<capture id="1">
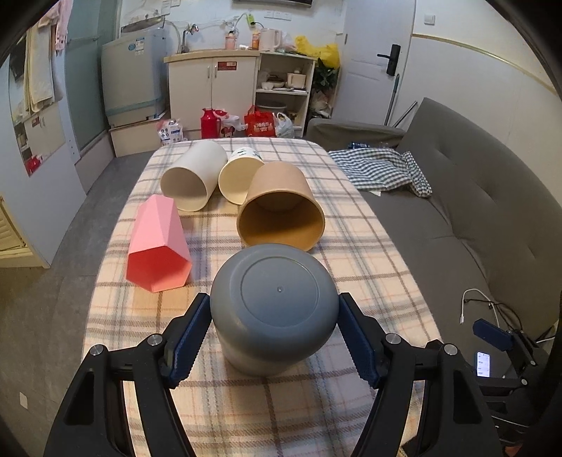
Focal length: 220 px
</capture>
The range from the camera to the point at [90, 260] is 752 millimeters.
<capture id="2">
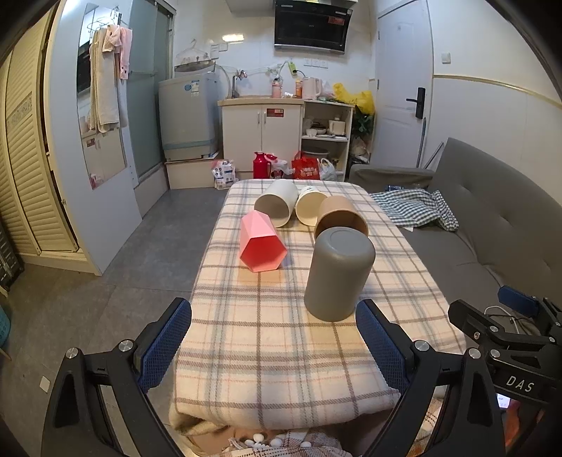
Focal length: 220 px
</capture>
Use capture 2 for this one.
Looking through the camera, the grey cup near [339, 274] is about 208 millimeters away.
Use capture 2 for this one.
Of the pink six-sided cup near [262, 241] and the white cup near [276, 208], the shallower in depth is the pink six-sided cup.
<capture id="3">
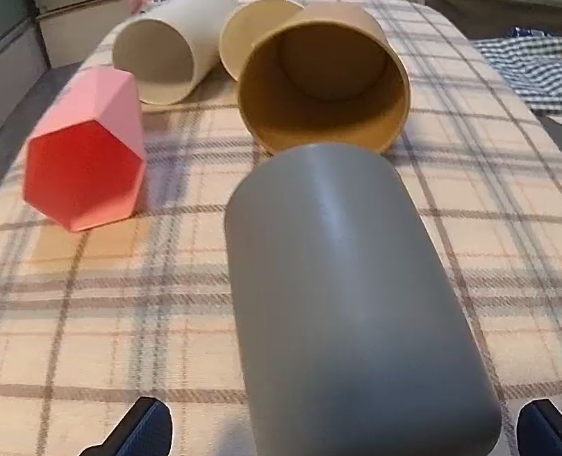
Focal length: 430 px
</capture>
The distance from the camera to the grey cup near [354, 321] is 96 millimeters.
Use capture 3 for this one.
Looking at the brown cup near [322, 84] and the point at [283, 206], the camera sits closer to the point at [283, 206].
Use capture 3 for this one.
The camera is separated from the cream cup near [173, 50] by 293 millimeters.
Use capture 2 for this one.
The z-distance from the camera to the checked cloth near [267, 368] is 201 millimeters.
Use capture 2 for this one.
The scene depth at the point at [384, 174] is 1037 millimeters.
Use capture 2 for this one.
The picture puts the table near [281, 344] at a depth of 225 millimeters.
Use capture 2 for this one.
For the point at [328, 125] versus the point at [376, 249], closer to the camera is the point at [376, 249].
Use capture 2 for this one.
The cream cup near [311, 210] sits 419 millimeters from the camera.
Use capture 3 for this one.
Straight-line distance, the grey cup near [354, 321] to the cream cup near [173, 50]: 270 millimeters.
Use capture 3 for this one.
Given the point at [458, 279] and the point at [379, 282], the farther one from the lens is the point at [458, 279].
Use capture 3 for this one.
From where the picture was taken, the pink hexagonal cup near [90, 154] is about 191 millimeters away.
